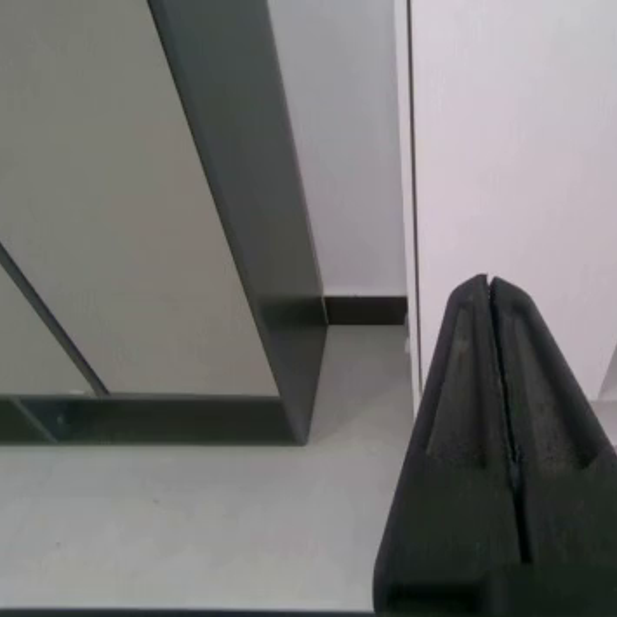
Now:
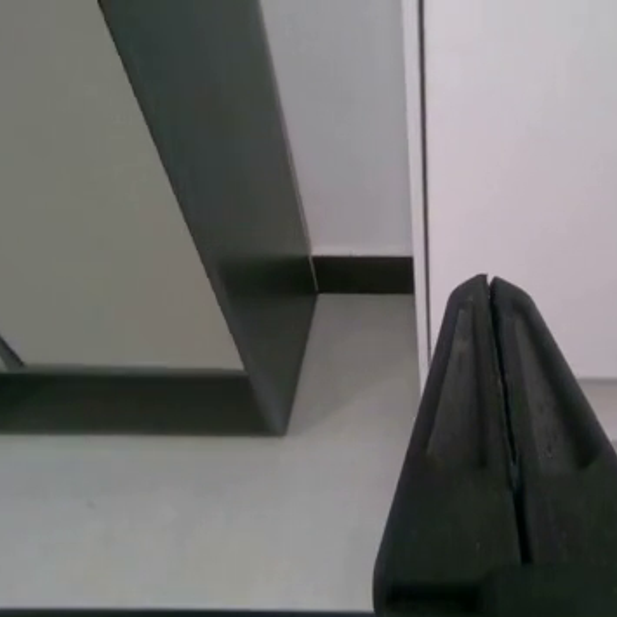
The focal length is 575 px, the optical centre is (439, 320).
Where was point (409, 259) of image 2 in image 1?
[403, 298]
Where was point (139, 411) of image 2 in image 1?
[190, 426]
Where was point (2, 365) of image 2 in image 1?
[93, 394]
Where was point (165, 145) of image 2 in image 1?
[237, 250]
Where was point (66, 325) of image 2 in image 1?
[147, 365]
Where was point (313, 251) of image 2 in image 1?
[325, 292]
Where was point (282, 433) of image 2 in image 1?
[304, 443]
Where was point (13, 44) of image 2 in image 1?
[144, 194]
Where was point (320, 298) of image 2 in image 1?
[330, 329]
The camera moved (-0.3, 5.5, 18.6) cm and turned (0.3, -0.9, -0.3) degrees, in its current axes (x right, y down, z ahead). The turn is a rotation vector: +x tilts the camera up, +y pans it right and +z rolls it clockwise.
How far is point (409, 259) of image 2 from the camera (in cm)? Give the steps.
Same point in image 1: (403, 298)
Lens distortion: small
Without the rotation = (403, 298) rotated by (-0.3, 0.9, 0.3) degrees = (412, 301)
Parallax in y = 301 - 259 = 42 px
Pixels from centre = 301 - 320 = -19 px
Depth = (focal length × move down - pixels from centre × move ahead) / parallax = (575 × 5.5 - (-19) × 18.6) / 42 = (3162.5 - (-353.4)) / 42 = 3515.9 / 42 = 83.7 cm
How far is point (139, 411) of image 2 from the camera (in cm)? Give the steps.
Same point in image 1: (190, 426)
Lens distortion: small
Without the rotation = (190, 426) rotated by (-0.3, 0.9, 0.3) degrees = (200, 427)
Parallax in x = 200 - 139 = 61 px
Pixels from centre = 200 - 439 = -239 px
Depth = (focal length × move right - pixels from centre × move ahead) / parallax = (575 × (-0.3) - (-239) × 18.6) / 61 = (-172.5 - (-4445.4)) / 61 = 4272.9 / 61 = 70.0 cm
